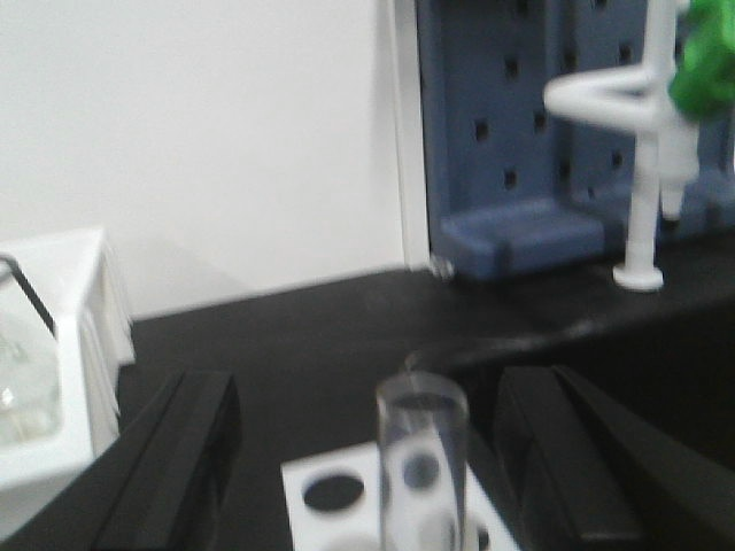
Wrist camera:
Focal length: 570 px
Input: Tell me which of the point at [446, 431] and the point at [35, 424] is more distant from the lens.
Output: the point at [35, 424]
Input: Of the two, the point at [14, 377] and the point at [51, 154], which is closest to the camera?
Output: the point at [14, 377]
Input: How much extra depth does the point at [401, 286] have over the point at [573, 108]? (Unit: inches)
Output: That's about 7.1 inches.
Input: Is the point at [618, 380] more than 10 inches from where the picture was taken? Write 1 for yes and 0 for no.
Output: 1
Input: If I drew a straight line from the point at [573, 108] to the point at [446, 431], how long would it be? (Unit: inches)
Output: Estimated: 12.6 inches.
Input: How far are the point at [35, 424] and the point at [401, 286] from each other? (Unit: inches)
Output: About 13.5 inches.
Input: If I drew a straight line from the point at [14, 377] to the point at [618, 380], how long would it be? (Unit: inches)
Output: My estimate is 18.7 inches.
